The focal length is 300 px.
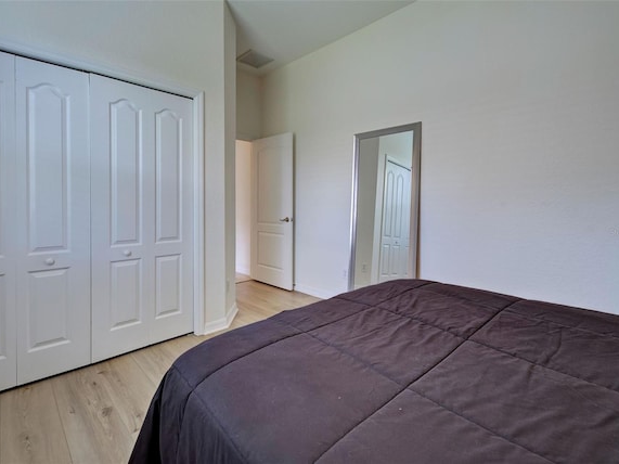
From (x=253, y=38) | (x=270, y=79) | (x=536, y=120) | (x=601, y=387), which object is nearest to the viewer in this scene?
(x=601, y=387)

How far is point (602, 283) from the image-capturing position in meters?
1.96

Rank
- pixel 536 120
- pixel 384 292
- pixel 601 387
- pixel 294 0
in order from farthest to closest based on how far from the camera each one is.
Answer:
pixel 294 0 → pixel 536 120 → pixel 384 292 → pixel 601 387

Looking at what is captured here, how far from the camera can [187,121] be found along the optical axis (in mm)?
2359

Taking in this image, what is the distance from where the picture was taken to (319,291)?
3.65 meters

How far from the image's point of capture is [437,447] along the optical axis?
1.78 feet

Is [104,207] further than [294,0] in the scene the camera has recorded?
No

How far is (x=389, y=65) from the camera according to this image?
2.92m

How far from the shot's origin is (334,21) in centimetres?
296

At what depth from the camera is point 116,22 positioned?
77.8 inches

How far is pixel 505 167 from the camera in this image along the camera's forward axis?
2.29m

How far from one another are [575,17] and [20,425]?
3.99m

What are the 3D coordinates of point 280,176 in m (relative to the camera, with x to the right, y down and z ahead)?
(-0.39, -0.73, 3.90)

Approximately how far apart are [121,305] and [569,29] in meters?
3.59

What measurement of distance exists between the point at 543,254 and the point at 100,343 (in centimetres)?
314

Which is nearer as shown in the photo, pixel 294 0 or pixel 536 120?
pixel 536 120

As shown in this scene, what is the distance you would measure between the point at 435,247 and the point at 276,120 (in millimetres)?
2646

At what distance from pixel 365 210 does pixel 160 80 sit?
2.15 meters

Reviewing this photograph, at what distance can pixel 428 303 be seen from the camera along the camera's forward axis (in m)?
1.37

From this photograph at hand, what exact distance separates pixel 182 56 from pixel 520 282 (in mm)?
3065

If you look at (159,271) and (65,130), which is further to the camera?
(159,271)

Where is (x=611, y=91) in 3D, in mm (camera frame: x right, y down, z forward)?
(1866, -868, 1912)

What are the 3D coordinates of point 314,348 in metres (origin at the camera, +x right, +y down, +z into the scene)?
(0.01, 0.35, 0.90)
